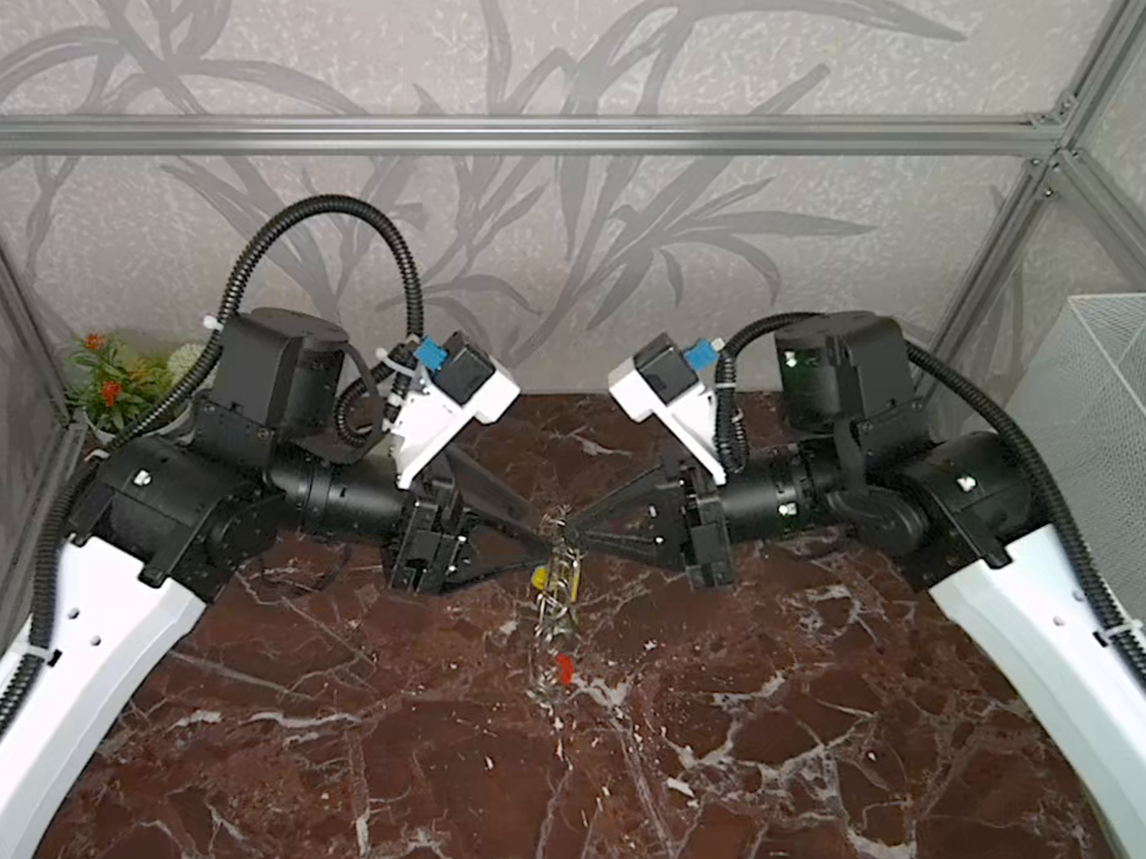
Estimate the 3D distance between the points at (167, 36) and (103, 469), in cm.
61.7
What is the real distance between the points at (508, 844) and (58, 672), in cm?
56.0
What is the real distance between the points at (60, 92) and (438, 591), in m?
0.74
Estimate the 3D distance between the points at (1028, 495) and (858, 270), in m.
0.74
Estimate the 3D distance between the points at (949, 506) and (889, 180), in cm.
71.6
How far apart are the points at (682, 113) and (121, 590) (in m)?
0.81
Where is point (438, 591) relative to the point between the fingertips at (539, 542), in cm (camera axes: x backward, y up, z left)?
4.7, -2.6, 6.5
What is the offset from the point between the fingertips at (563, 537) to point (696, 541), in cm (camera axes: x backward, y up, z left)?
5.9, 0.2, -7.3
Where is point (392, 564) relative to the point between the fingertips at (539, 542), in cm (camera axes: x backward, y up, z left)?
6.1, -0.8, 9.1
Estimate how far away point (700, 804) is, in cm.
88.1
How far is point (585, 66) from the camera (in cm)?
92.9
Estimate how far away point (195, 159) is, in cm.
100.2
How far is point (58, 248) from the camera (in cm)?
108.4
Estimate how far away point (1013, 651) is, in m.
0.46
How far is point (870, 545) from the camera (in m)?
0.50
